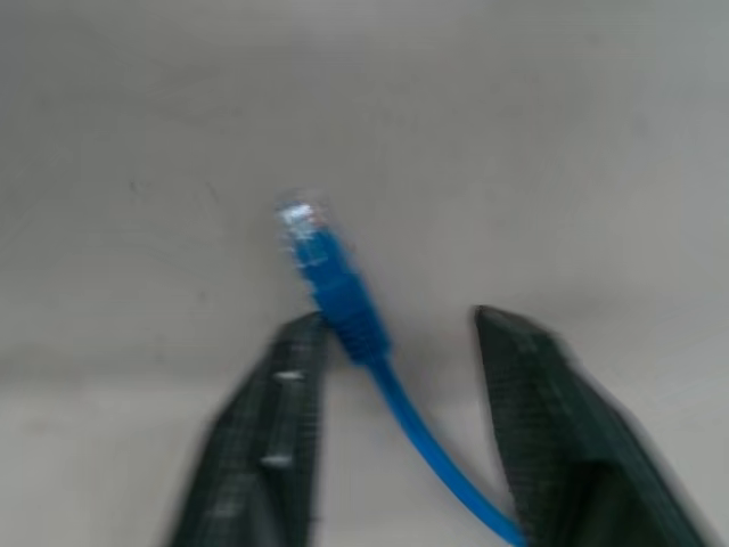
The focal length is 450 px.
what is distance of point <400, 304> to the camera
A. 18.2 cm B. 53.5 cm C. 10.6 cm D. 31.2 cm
C. 10.6 cm
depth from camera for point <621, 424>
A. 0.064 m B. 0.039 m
A. 0.064 m
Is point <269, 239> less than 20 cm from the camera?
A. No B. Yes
B. Yes
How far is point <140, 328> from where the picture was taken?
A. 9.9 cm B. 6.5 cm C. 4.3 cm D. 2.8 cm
A. 9.9 cm
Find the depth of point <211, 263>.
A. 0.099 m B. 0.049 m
A. 0.099 m
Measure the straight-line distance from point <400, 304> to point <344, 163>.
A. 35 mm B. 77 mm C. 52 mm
A. 35 mm
